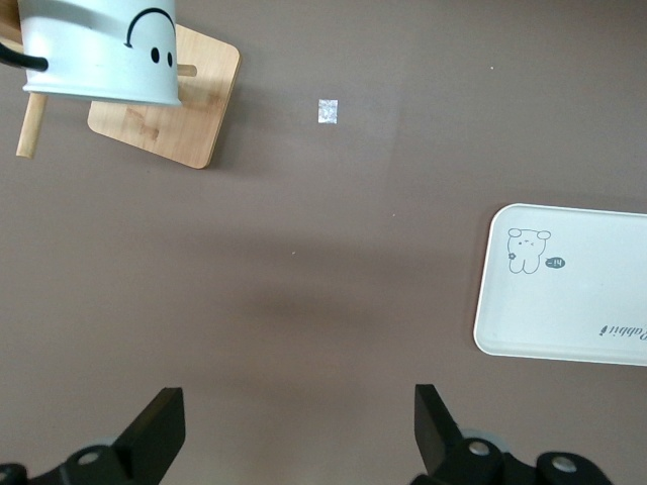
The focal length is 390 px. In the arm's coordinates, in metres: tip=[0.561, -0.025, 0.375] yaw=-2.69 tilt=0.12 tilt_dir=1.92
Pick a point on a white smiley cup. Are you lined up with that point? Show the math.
White smiley cup: at (91, 50)
Where the gripper would land: (322, 234)
Offset right in the picture ≈ -0.125 m
Offset up in the picture ≈ 0.163 m
Picture right, in the arm's axes = (cos(yaw), sin(yaw)) = (cos(-2.69), sin(-2.69)) = (-0.900, -0.436)
Picture up, in the arm's axes = (-sin(yaw), cos(yaw)) = (0.436, -0.900)
Move = offset right · picture right + offset up · picture up = -0.125 · (-0.900, -0.436) + 0.163 · (0.436, -0.900) = (0.184, -0.092) m
New position = tip + move = (0.561, -0.025) + (0.184, -0.092) = (0.745, -0.117) m
Distance to move = √(0.184² + (-0.092)²) = 0.206 m
Lined up (within 0.02 m)? 0.206 ≥ 0.02, so no
